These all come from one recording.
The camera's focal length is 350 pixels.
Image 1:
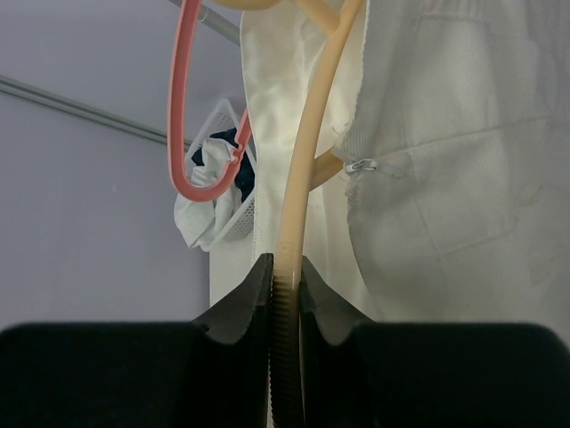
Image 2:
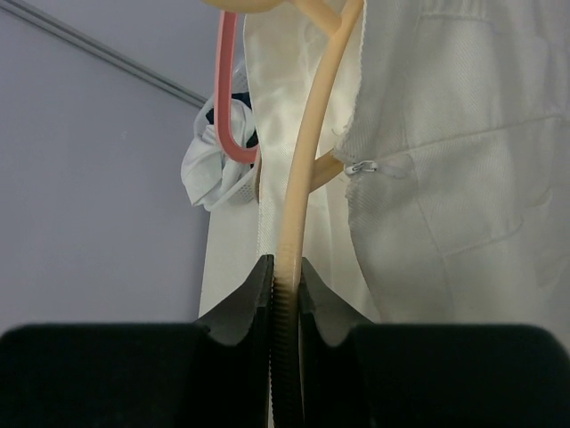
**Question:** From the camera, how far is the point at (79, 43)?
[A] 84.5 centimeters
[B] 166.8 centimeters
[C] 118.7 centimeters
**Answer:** A

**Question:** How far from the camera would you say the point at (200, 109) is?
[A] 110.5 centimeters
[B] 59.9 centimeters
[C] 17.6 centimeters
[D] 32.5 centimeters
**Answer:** A

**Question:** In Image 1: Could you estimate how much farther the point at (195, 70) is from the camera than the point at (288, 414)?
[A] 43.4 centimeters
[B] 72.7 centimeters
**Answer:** B

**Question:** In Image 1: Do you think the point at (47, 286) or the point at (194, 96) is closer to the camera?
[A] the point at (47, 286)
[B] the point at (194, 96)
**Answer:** A

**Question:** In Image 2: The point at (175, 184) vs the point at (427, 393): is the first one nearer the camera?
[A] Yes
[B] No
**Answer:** B

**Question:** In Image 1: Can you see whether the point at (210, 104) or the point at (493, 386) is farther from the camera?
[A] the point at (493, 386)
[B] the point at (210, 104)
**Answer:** B

